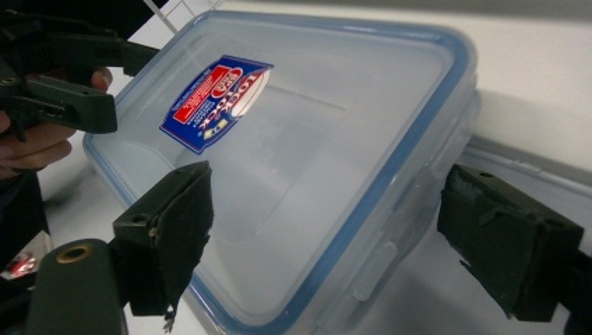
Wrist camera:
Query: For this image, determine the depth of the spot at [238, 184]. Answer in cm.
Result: about 10.7cm
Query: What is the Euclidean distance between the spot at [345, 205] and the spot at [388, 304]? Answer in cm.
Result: about 6.9cm
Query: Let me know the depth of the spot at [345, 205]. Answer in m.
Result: about 0.086m
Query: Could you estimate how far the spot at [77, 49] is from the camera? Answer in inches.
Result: about 8.2in
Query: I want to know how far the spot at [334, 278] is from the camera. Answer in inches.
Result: about 3.1in
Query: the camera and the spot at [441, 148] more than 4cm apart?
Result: yes
